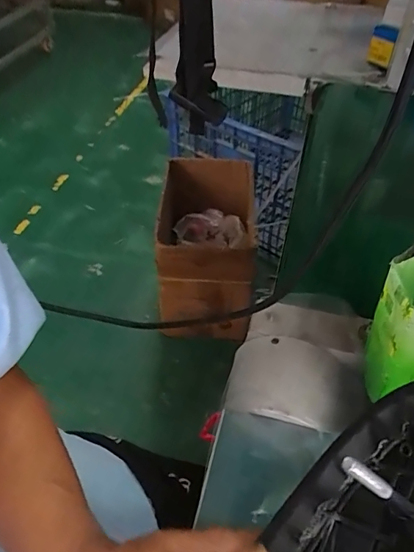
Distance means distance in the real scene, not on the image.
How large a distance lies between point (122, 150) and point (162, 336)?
1.234 meters

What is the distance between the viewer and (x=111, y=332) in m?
1.284

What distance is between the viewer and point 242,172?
4.059ft

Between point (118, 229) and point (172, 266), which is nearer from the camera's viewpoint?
point (172, 266)

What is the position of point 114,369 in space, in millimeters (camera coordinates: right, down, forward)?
(-273, 277, 1242)

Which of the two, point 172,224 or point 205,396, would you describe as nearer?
point 205,396

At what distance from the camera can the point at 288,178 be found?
145.4 centimetres

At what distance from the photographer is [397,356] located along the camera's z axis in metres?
0.238

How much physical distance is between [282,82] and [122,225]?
105.3 cm

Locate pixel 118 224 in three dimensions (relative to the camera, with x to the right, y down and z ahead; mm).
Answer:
(-358, -209, 1698)

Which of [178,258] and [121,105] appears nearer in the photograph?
[178,258]

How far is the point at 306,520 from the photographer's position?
0.608 ft

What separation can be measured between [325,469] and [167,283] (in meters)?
0.977

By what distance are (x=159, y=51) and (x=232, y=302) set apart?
612 mm

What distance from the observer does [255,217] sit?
1.277 meters

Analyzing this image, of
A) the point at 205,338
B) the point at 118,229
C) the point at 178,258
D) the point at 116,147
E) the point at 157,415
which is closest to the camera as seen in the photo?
the point at 178,258

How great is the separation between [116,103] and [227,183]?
5.188 feet

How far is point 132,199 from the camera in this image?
1.921 meters

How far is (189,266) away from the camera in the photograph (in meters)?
1.056

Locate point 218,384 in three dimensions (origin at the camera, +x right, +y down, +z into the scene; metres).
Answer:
(0.032, 0.304, 1.180)

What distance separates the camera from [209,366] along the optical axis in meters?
1.210

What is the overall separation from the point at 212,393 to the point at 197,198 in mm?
601

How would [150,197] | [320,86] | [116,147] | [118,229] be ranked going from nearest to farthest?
[320,86], [118,229], [150,197], [116,147]
